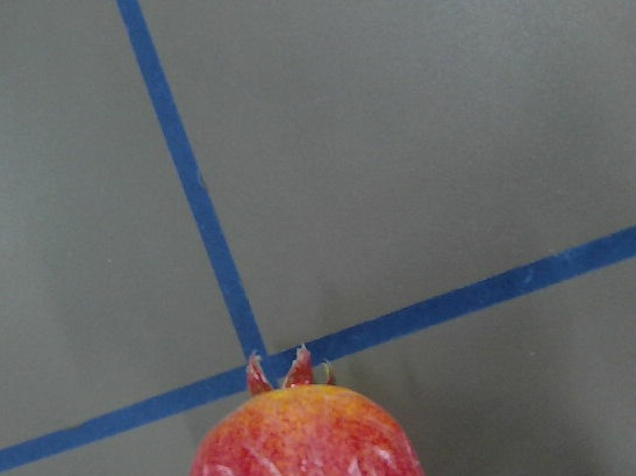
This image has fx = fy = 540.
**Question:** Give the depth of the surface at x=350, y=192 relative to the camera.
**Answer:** 21.2 cm

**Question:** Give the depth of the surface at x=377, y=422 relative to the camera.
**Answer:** 15.7 cm

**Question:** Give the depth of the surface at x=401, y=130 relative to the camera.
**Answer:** 20.7 cm

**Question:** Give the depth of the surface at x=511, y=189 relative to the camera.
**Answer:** 19.6 cm

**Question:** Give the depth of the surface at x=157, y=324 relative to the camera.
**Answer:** 23.0 cm

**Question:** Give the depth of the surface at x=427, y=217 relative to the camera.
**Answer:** 20.4 cm

